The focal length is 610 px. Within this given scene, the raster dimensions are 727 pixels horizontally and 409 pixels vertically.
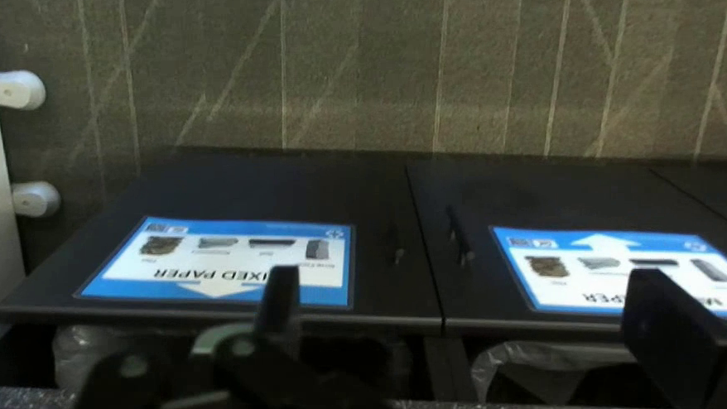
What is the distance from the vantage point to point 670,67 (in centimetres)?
117.5

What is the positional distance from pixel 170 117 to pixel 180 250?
0.560 m

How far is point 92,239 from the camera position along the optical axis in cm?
75.2

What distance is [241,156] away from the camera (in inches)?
46.99

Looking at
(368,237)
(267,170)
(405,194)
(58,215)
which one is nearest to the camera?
(368,237)

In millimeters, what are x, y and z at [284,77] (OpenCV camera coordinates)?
(-155, -248, 1181)

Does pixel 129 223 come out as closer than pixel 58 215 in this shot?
Yes

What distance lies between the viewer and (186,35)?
45.58 inches

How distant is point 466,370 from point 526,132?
75.7 centimetres

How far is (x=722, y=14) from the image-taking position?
1141mm

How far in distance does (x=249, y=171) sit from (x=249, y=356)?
3.156ft

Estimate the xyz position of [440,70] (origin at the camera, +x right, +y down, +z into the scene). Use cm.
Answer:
(14.9, -25.9, 117.6)

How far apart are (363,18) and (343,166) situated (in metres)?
0.287

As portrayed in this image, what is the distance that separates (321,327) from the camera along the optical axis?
60.8 cm

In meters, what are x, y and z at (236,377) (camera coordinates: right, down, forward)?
(-0.021, 0.029, 0.101)

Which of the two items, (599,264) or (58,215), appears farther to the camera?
(58,215)

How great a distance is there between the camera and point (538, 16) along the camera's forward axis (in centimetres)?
114.1

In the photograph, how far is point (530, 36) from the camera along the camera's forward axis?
3.783 feet

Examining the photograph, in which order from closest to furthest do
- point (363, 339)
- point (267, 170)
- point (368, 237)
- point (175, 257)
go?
point (363, 339), point (175, 257), point (368, 237), point (267, 170)

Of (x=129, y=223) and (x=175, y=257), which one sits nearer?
(x=175, y=257)

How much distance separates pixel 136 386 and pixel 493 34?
1.146 meters

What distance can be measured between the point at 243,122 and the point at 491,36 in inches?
20.10

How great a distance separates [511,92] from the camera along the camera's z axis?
1.190 meters
